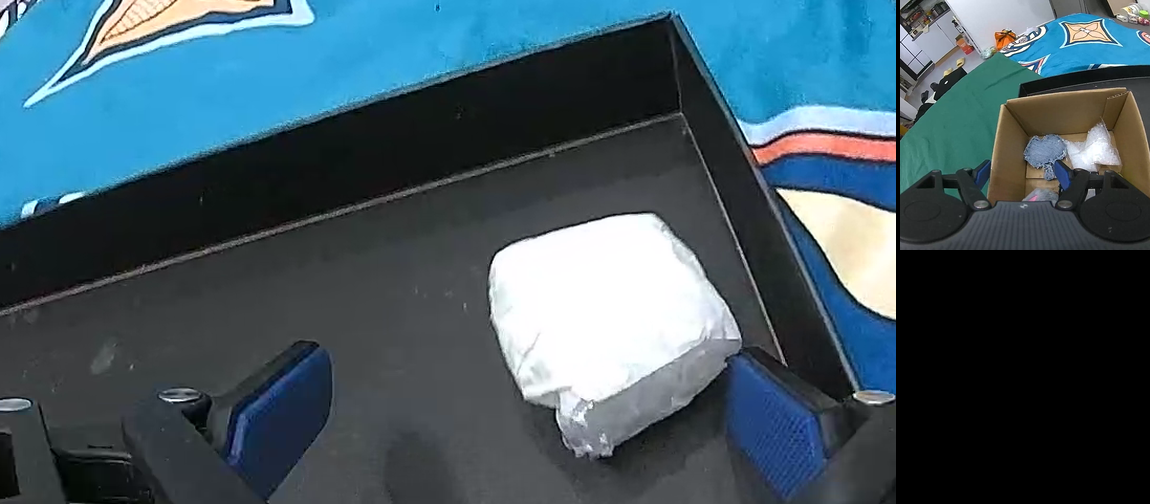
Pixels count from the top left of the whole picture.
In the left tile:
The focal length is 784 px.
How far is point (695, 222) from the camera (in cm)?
17.5
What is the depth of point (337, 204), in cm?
20.5
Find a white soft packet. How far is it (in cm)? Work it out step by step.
Location: (608, 315)
Edge pixels: (514, 379), (700, 260)
Size in pixels = √((700 - 514)² + (379 - 260)²) = 221 px
Physical size ≈ 4.0 cm
Distance = focal length × physical size / size in pixels = 784 × 4.0 / 221 = 14.2 cm
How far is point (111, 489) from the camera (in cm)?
8.0
